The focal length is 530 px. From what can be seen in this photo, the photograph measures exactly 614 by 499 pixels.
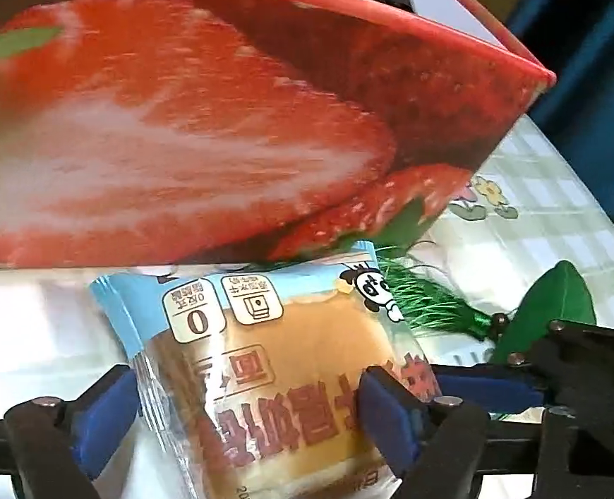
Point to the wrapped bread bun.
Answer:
[277, 396]

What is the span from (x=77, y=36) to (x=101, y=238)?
8.3cm

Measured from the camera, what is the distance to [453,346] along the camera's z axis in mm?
258

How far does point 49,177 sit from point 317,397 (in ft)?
0.34

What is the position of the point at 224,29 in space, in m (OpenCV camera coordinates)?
(-0.020, -0.057, 0.128)

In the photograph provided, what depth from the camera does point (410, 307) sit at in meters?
0.25

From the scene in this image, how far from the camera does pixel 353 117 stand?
173 millimetres

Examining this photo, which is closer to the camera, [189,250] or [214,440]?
[214,440]

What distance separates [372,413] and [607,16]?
2.409 ft

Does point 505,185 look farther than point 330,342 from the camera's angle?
Yes

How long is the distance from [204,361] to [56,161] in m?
0.07

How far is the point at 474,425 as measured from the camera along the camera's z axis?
94 mm

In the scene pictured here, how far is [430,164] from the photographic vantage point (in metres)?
0.21

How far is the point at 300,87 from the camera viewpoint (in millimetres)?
154

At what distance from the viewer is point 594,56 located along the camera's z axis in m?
0.63

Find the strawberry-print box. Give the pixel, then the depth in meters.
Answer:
(128, 113), 0.138 meters

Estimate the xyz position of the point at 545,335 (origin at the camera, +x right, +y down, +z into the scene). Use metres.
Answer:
(0.116, 0.040, 0.234)

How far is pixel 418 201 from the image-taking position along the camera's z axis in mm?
235

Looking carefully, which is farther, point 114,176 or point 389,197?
point 389,197
